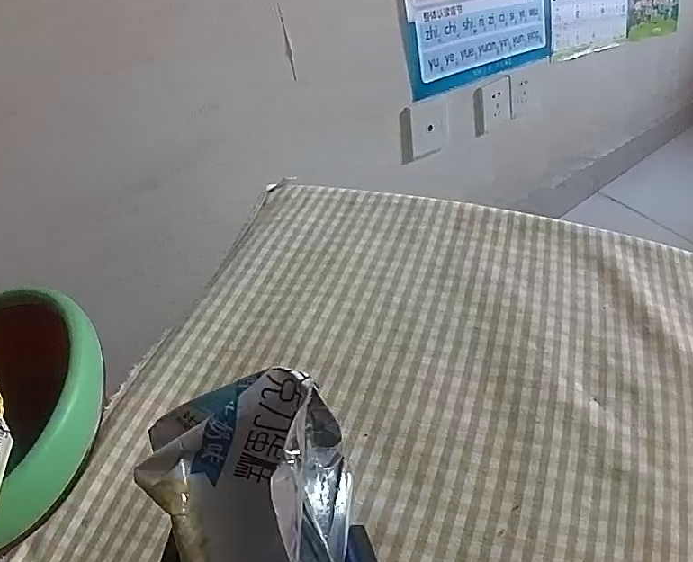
**Question:** How far back from the lens is the puffed blue-and-silver snack bag at (254,521)?
[a] 28.4 cm
[b] 8.9 cm
[c] 15.9 cm
[d] 4.9 cm
**Answer:** b

**Question:** Let me know the depth of the table at (623,432).
[a] 15.5 cm
[b] 46.8 cm
[c] 27.0 cm
**Answer:** c

**Question:** The bin at (74,387) — depth?
[a] 49.5 cm
[b] 29.2 cm
**Answer:** b

**Question:** Quick one: depth of point (589,373)?
[a] 30.3 cm
[b] 54.6 cm
[c] 9.4 cm
[d] 16.9 cm
**Answer:** a

**Question:** So how far away from us is point (419,485) in this picture?
[a] 14.4 cm
[b] 25.7 cm
**Answer:** b

**Question:** how far away is point (553,95) from the camera in this shot
[a] 35.7 cm
[b] 60.8 cm
[c] 103.7 cm
[d] 176.6 cm
**Answer:** c

**Question:** Give me the range from the camera to point (145,553).
[a] 16.8 cm
[b] 11.9 cm
[c] 23.5 cm
[d] 8.5 cm
**Answer:** c

**Question:** How far is point (139,235) from me, looking through this camera?
[a] 60.3 cm
[b] 15.0 cm
[c] 30.1 cm
[d] 7.5 cm
**Answer:** a

